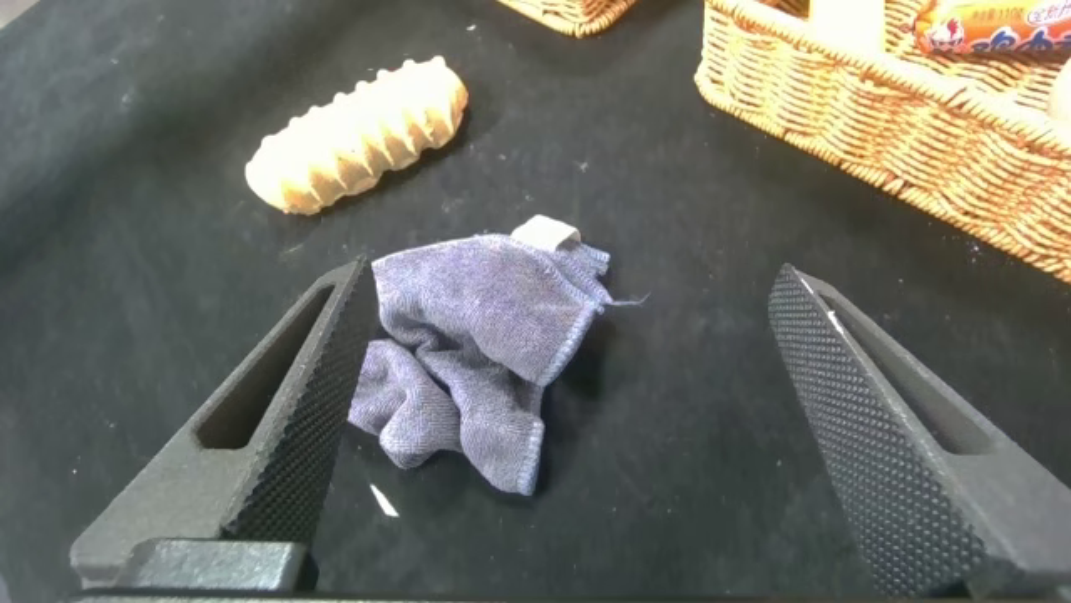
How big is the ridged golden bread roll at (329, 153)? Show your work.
Actual size: about 14.3 cm
Edge pixels: (257, 192), (462, 82)
Apparent size = sqrt((462 - 257)^2 + (192 - 82)^2) = 233 px
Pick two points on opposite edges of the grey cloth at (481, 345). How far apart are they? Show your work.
Actual size: about 9.7 cm
Edge pixels: (464, 452), (500, 235)
Apparent size = sqrt((500 - 464)^2 + (452 - 235)^2) = 220 px
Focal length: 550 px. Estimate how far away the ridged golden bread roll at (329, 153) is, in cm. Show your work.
Depth = focal length * actual size / apparent size = 550 * 14.3 / 233 = 33.8 cm
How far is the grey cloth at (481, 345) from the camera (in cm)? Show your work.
Depth = focal length * actual size / apparent size = 550 * 9.7 / 220 = 24.2 cm
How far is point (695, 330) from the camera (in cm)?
25.6
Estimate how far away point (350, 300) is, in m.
0.11
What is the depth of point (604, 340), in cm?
26.5
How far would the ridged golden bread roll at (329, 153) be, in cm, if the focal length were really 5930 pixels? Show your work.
Depth = focal length * actual size / apparent size = 5930 * 14.3 / 233 = 363.9 cm
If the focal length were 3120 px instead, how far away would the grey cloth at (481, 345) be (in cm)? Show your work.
Depth = focal length * actual size / apparent size = 3120 * 9.7 / 220 = 137.6 cm
